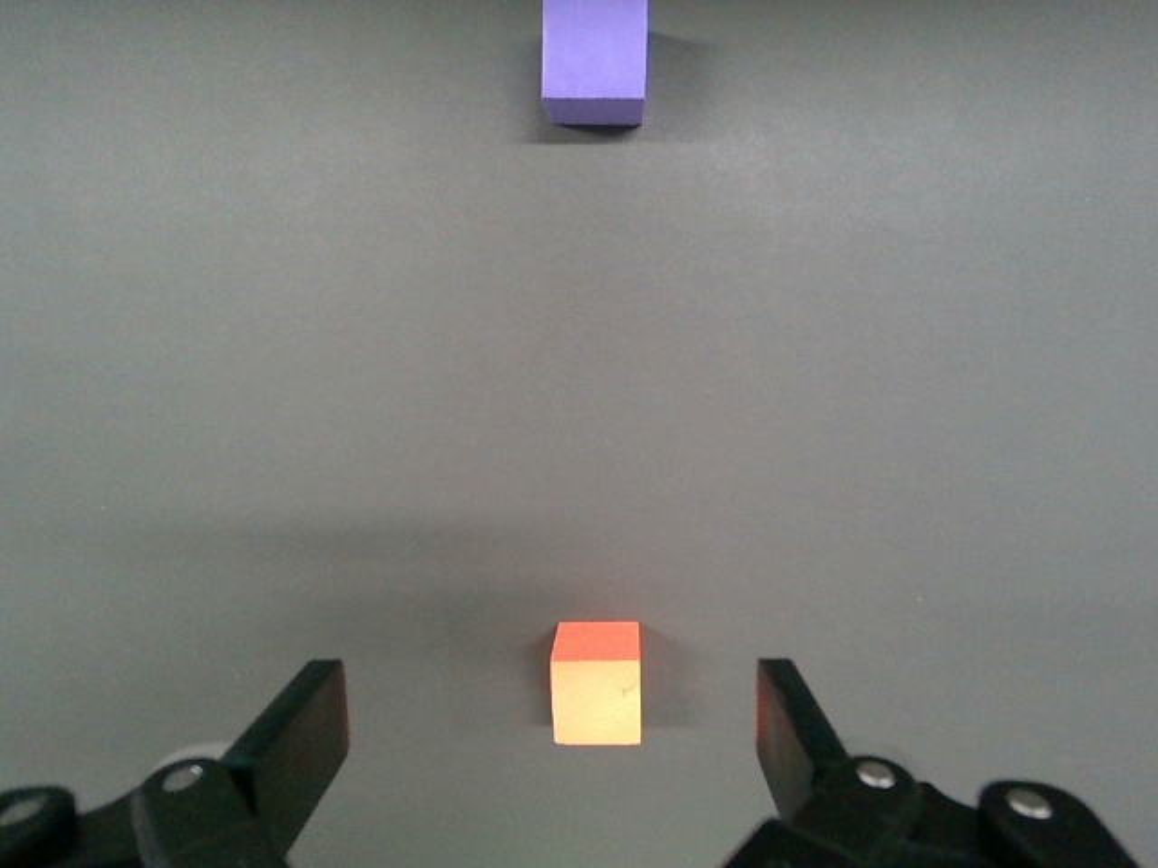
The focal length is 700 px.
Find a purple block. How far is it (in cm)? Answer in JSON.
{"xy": [596, 62], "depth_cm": 40.4}
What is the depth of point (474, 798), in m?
0.557
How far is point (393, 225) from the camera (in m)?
0.484
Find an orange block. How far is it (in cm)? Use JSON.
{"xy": [596, 684], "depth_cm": 47.3}
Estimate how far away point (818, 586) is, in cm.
51.2
